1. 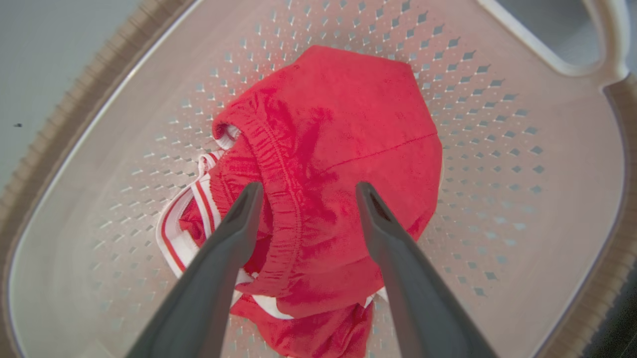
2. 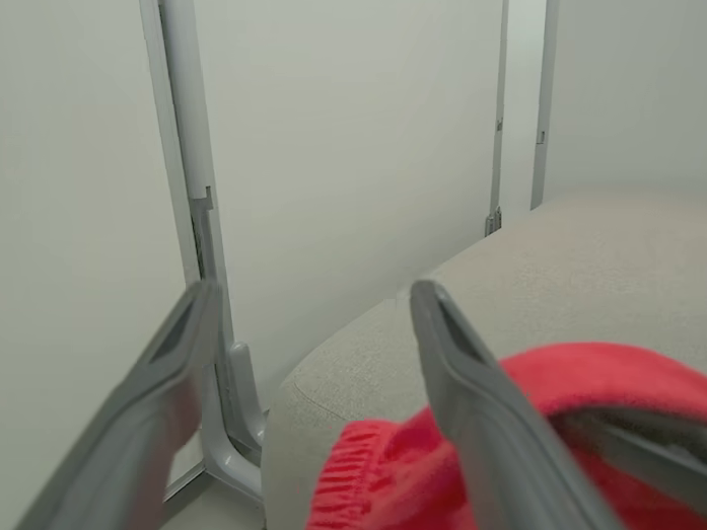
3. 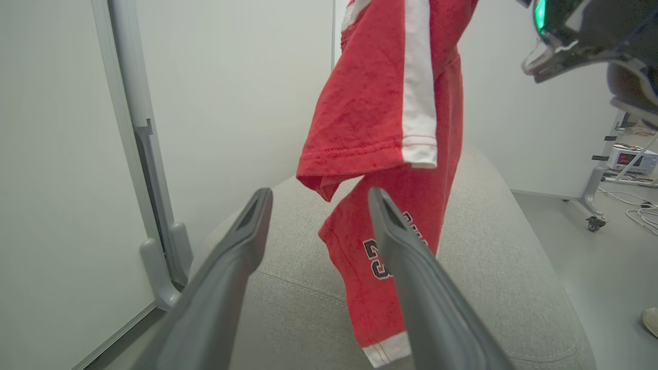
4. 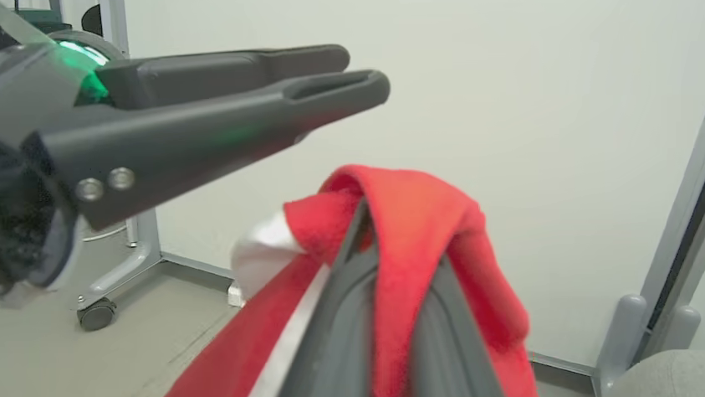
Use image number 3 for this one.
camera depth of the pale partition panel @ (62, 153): 39.8 cm
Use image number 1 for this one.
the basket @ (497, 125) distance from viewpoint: 17.7 cm
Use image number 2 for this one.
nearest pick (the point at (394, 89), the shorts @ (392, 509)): the shorts @ (392, 509)
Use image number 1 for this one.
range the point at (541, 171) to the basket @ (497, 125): 4.5 cm
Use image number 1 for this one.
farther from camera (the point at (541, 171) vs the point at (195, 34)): the point at (541, 171)
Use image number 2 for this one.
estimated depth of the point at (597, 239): 81.2 cm
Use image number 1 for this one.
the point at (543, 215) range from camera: 13.9 cm
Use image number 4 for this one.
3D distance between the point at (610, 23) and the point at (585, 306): 44.6 cm
